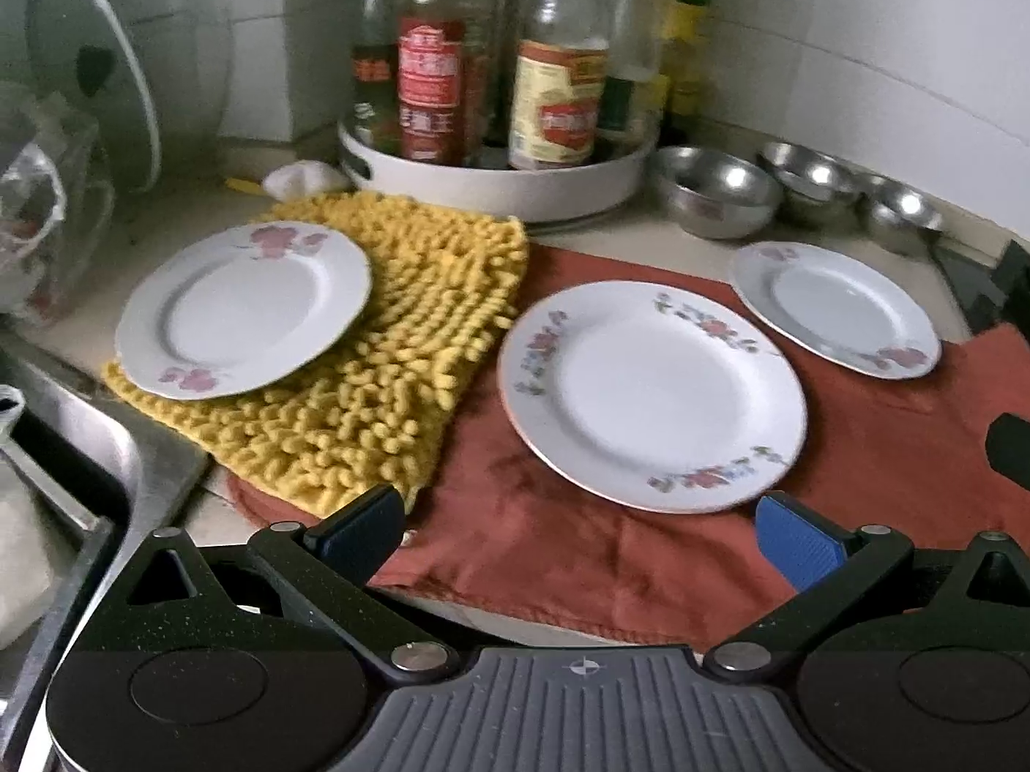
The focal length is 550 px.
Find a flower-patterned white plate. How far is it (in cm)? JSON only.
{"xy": [657, 399], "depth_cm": 30.2}
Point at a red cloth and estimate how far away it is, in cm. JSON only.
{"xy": [514, 541], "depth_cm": 22.6}
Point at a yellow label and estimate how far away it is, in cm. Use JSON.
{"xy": [558, 82], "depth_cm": 33.5}
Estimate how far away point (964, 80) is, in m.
0.462
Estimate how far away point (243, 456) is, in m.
0.222
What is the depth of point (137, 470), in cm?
21.6
